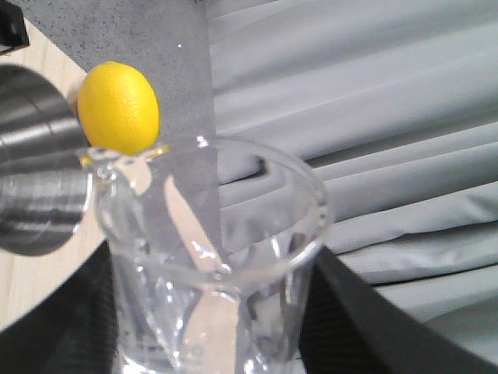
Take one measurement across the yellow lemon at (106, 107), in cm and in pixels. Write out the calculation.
True size ≈ 6.3 cm
Edge pixels: (77, 107), (158, 107)
Size in pixels = 158 - 77 = 81 px
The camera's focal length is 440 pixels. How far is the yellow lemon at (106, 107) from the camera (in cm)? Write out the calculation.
Depth = focal length * true size / size in pixels = 440 * 6.3 / 81 = 34.2 cm
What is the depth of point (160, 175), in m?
0.11
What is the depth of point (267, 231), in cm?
12.6
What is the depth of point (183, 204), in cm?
12.0
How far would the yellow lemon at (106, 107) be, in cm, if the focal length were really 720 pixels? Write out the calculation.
Depth = focal length * true size / size in pixels = 720 * 6.3 / 81 = 56.0 cm
